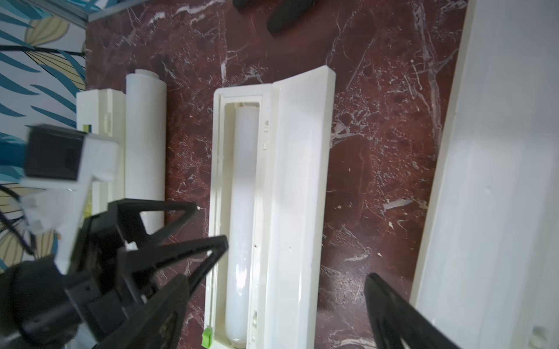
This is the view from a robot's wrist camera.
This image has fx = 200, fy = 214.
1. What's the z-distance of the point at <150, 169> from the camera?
I'd say 37.2 centimeters.
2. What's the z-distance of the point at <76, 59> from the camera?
I'd say 56.2 centimeters.
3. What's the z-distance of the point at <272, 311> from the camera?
I'd say 24.4 centimeters.
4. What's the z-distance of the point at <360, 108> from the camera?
I'd say 26.5 centimeters.
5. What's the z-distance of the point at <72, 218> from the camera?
I'd say 14.0 centimeters.
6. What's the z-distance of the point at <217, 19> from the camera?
I'd say 35.4 centimeters.
